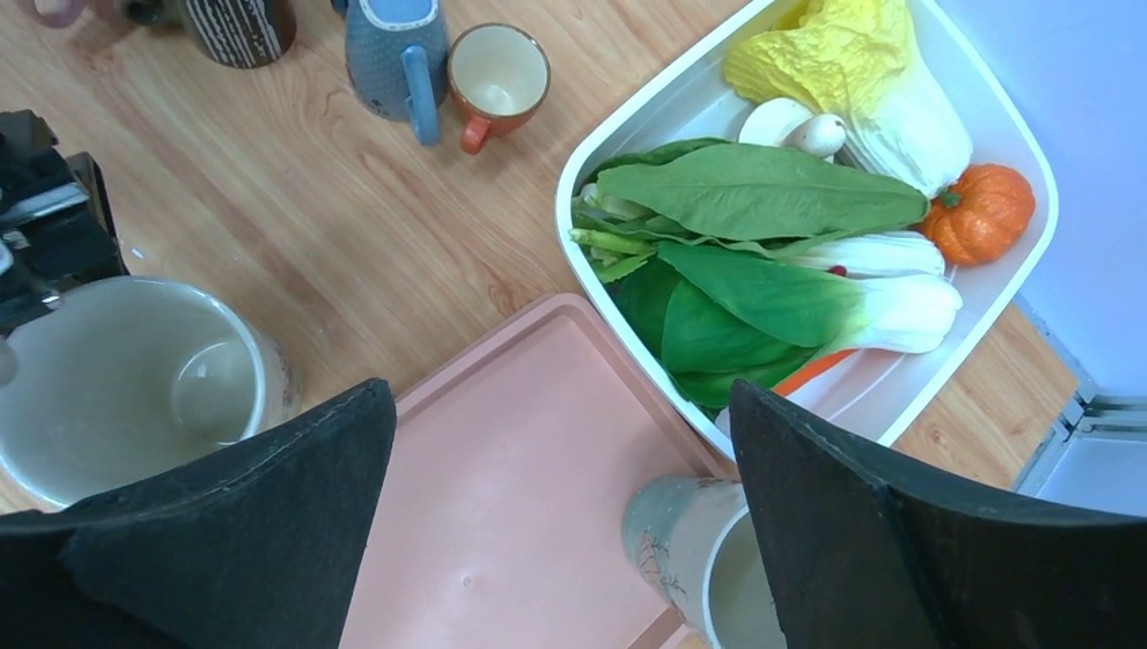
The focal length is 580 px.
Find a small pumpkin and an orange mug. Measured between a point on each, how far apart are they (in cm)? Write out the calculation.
Small pumpkin: at (977, 219), depth ≈ 42.7 cm
Orange mug: at (499, 64), depth ≈ 36.8 cm
Difference across the image ≈ 35.9 cm
Depth difference = 42.7 − 36.8 = 5.9 cm
Distance = √(difference across the image² + depth difference²) = √(35.9² + 5.9²) = 36.4 cm
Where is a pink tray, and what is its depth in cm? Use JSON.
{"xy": [539, 429], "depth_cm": 38.5}
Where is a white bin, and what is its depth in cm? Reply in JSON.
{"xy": [878, 388], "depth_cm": 41.9}
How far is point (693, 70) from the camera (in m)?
0.385
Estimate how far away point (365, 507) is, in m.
0.124
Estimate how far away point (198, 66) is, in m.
0.371
